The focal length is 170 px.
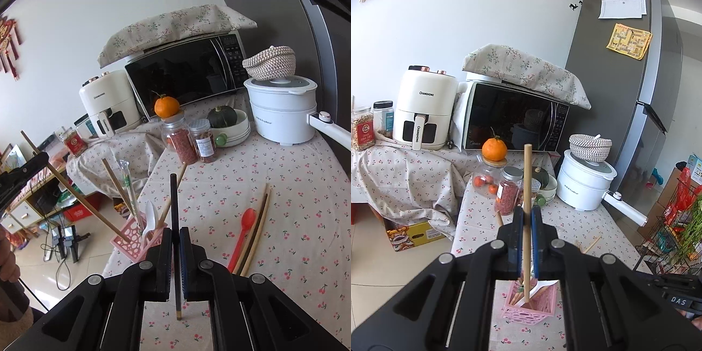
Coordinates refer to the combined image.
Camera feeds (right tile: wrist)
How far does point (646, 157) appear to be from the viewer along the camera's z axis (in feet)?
2.748

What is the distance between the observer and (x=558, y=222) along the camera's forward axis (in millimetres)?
547

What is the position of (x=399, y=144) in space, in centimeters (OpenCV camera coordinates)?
(-46.0, -10.6, 46.3)

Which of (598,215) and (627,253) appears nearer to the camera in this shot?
(627,253)

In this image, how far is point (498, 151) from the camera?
512mm

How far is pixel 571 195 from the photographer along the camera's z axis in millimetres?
615

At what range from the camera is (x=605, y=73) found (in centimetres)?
69.0

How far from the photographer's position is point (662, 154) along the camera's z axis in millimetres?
2071

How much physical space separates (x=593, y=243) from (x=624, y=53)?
35.06 inches

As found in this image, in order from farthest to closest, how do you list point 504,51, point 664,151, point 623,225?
point 664,151 → point 623,225 → point 504,51

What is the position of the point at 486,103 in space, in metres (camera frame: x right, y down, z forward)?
(-0.138, -0.245, 0.518)

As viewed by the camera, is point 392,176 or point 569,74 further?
point 569,74

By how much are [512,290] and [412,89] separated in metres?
0.620

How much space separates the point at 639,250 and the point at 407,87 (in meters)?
1.166

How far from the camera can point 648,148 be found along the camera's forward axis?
784 millimetres

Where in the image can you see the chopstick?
(526,216)

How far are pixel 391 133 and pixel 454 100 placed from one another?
0.961 feet

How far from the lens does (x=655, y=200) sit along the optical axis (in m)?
1.895
